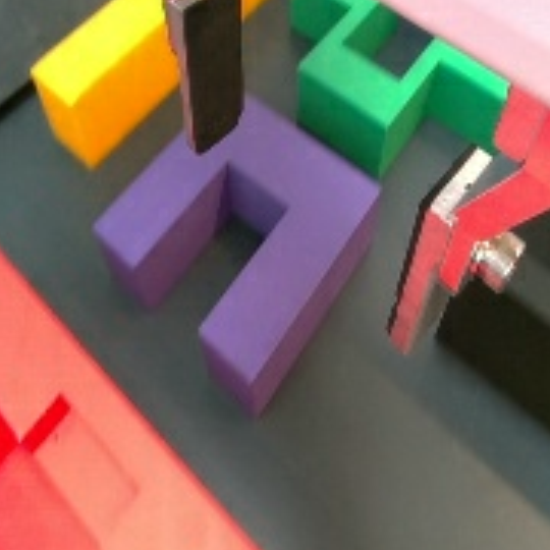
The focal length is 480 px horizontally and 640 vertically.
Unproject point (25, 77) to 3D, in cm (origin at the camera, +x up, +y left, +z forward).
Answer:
(9.5, 16.0, 30.9)

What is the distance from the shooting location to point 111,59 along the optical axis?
0.887ft

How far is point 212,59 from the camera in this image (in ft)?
0.550

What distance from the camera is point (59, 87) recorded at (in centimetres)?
26.1

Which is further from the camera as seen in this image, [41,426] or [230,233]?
[230,233]

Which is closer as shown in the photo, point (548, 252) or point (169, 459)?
point (169, 459)

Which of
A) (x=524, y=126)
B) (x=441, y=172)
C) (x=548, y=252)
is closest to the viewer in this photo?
(x=524, y=126)

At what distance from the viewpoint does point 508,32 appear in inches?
2.53

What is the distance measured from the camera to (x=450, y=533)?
192 mm

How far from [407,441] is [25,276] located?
203 millimetres

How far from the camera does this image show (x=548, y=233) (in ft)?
0.784

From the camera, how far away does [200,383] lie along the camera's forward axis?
8.80 inches

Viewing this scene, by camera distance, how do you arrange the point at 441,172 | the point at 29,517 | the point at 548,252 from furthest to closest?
the point at 441,172
the point at 548,252
the point at 29,517

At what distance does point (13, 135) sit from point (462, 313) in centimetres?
27.3

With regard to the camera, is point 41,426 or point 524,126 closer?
point 524,126

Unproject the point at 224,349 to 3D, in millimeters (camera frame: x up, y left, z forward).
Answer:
(-23, 21, 197)

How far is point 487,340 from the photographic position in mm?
208

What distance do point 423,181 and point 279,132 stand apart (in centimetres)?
8.8

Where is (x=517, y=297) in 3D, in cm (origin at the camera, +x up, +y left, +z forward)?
(-0.7, -9.4, 18.5)

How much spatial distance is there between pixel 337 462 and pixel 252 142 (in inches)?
5.02

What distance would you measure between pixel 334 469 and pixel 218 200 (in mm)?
118

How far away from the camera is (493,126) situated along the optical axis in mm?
275

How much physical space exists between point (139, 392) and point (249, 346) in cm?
6.1
